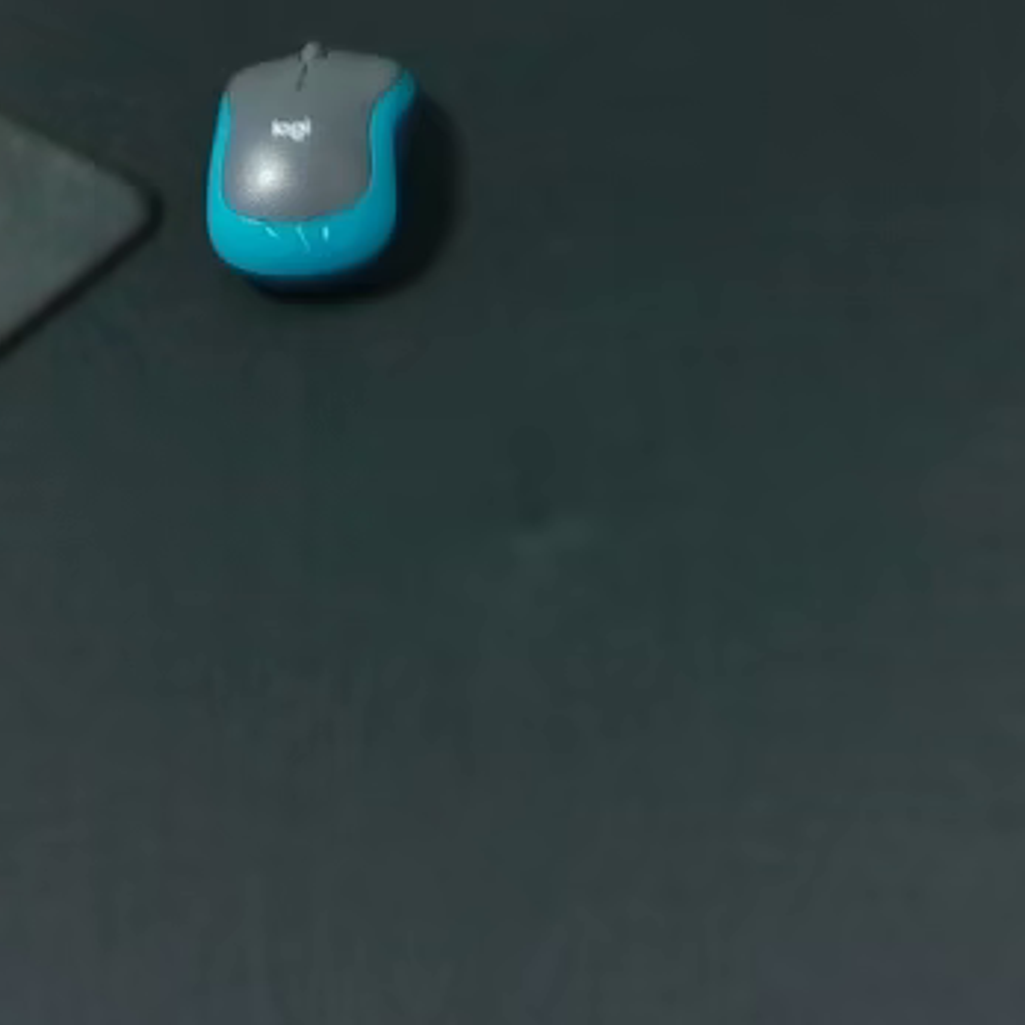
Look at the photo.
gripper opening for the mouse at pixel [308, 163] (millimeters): 55
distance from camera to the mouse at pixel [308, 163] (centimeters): 50
